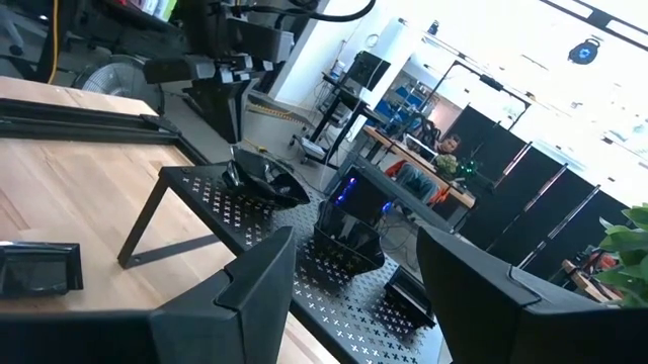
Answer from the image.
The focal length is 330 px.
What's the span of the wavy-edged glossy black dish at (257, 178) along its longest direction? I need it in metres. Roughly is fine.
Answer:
0.10 metres
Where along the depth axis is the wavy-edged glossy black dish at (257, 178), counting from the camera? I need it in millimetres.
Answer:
367 millimetres
